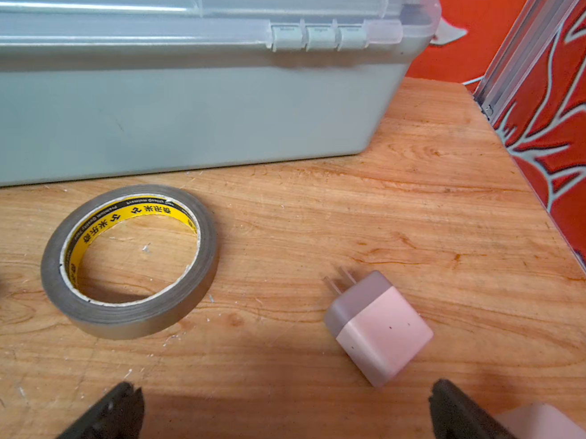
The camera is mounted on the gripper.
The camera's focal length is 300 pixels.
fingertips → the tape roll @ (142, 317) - 9.8 centimeters
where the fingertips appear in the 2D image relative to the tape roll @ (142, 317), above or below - below
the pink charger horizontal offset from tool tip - right by 4.9 centimeters
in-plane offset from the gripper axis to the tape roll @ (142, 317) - left by 7.5 centimeters, down by 2.2 centimeters
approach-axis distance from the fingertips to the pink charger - 6.0 centimeters
